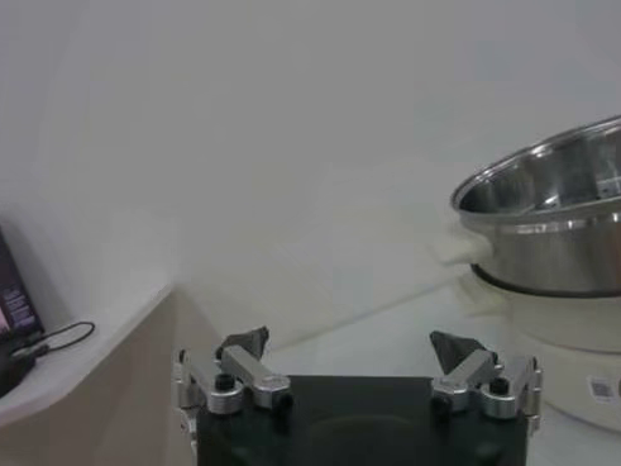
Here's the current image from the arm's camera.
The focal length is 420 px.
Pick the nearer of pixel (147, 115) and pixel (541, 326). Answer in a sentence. Pixel (541, 326) is closer.
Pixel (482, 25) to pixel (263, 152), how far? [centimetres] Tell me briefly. approx 40.8 centimetres
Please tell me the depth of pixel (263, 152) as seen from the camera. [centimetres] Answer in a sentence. The depth is 72.8 centimetres.
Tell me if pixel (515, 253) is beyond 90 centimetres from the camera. no
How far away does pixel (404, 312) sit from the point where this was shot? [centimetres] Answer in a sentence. It's about 73.0 centimetres away.
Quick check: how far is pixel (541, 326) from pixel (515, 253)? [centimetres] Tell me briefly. approx 7.4 centimetres
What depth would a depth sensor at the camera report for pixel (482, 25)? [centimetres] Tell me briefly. About 63.8 centimetres.
